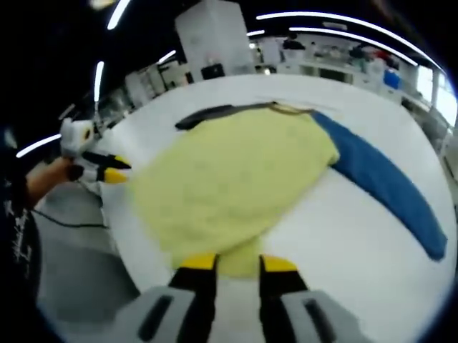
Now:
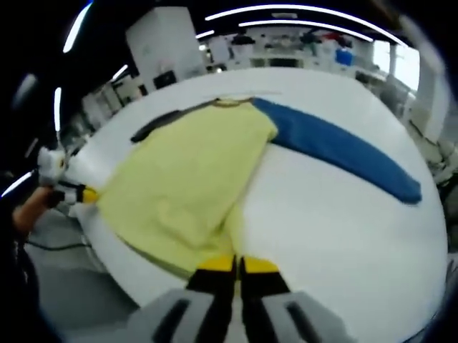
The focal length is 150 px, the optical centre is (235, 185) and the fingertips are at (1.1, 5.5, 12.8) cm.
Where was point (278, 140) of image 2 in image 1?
[338, 166]
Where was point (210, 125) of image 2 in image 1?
[266, 131]
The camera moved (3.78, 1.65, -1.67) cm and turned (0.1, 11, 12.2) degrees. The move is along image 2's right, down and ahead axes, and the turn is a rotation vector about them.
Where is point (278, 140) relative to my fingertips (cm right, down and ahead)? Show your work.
Same point in image 1: (338, 166)
Lens distortion: too large to triangulate
Estimated depth ≈ 23.4 cm
Right of the camera ≈ 7.2 cm
Down from the camera ≈ -7.4 cm
Offset = (right, down, depth) − fingertips = (7.2, -7.4, 23.4) − (1.1, 5.5, 12.8) = (6.1, -12.9, 10.6) cm
Between the fingers? no
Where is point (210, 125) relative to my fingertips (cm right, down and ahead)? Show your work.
Same point in image 1: (266, 131)
Lens distortion: too large to triangulate
Estimated depth ≈ 29.2 cm
Right of the camera ≈ -5.2 cm
Down from the camera ≈ -12.5 cm
Offset = (right, down, depth) − fingertips = (-5.2, -12.5, 29.2) − (1.1, 5.5, 12.8) = (-6.3, -18.0, 16.4) cm
Between the fingers? no
